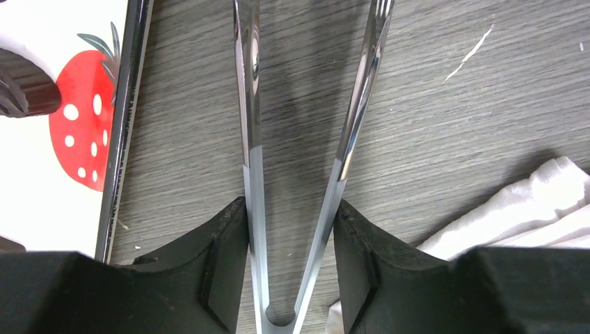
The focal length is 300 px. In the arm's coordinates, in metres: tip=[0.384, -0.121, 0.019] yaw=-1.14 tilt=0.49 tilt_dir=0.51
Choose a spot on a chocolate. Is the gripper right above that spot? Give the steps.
Chocolate: at (29, 90)
Where the gripper would land: (290, 201)
Offset right in the image ≈ -0.104 m
Offset up in the image ≈ 0.057 m
Image right, in the arm's axes = (cos(yaw), sin(yaw)) = (cos(-1.14), sin(-1.14)) = (0.418, -0.909)
Image up, in the arm's axes = (-sin(yaw), cos(yaw)) = (0.909, 0.418)
Move = offset right × image right + offset up × image up = -0.104 × (0.418, -0.909) + 0.057 × (0.909, 0.418) = (0.008, 0.118) m
Goal = tip + move = (0.384, -0.121) + (0.008, 0.118) = (0.392, -0.003) m
Distance to move = √(0.008² + 0.118²) = 0.118 m
Lined up (within 0.02 m)? 0.118 ≥ 0.02, so no
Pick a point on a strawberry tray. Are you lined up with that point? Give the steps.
Strawberry tray: at (72, 58)
Where the gripper would land: (290, 201)
Offset right in the image ≈ -0.090 m
Offset up in the image ≈ 0.069 m
Image right, in the arm's axes = (cos(yaw), sin(yaw)) = (cos(-1.14), sin(-1.14)) = (0.418, -0.909)
Image up, in the arm's axes = (-sin(yaw), cos(yaw)) = (0.909, 0.418)
Move = offset right × image right + offset up × image up = -0.090 × (0.418, -0.909) + 0.069 × (0.909, 0.418) = (0.025, 0.111) m
Goal = tip + move = (0.384, -0.121) + (0.025, 0.111) = (0.409, -0.010) m
Distance to move = √(0.025² + 0.111²) = 0.114 m
Lined up (within 0.02 m)? 0.114 ≥ 0.02, so no
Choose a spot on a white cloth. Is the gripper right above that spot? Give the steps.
White cloth: at (535, 215)
Where the gripper would land: (290, 201)
Offset right in the image ≈ 0.112 m
Offset up in the image ≈ 0.002 m
Image right, in the arm's axes = (cos(yaw), sin(yaw)) = (cos(-1.14), sin(-1.14)) = (0.418, -0.909)
Image up, in the arm's axes = (-sin(yaw), cos(yaw)) = (0.909, 0.418)
Move = offset right × image right + offset up × image up = 0.112 × (0.418, -0.909) + 0.002 × (0.909, 0.418) = (0.049, -0.101) m
Goal = tip + move = (0.384, -0.121) + (0.049, -0.101) = (0.433, -0.222) m
Distance to move = √(0.049² + (-0.101)²) = 0.112 m
Lined up (within 0.02 m)? 0.112 ≥ 0.02, so no
